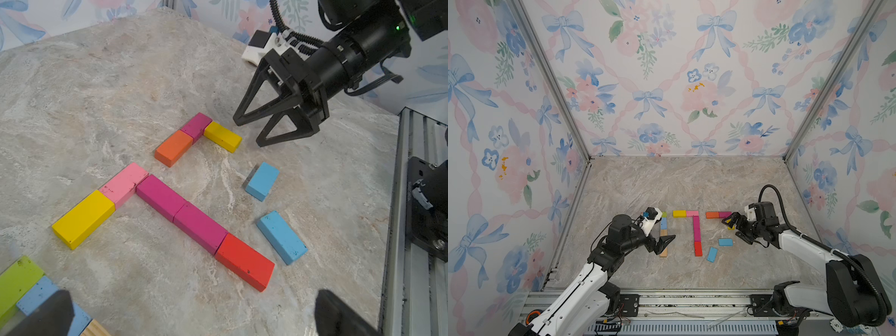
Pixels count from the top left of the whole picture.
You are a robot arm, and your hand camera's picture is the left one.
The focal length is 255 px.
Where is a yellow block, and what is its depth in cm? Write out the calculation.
Position in the image: (223, 136)
Edges: (207, 127), (238, 146)
Size in pixels = sqrt((238 - 207)**2 + (146 - 127)**2) = 36 px
Actual size ~ 5.9 cm
Distance from the camera = focal length * actual size / size in pixels = 255 * 5.9 / 36 = 41.8 cm
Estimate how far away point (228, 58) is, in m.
0.618
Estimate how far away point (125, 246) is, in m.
0.281
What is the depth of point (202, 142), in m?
0.414
